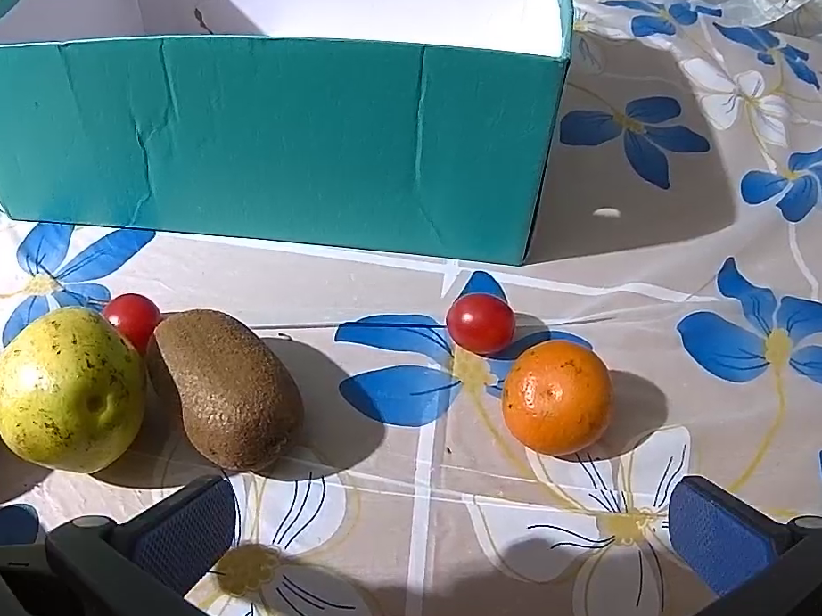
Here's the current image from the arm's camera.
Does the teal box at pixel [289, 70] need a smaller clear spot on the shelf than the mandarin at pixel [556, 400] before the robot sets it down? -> No.
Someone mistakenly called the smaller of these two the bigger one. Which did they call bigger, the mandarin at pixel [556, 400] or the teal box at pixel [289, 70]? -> The mandarin.
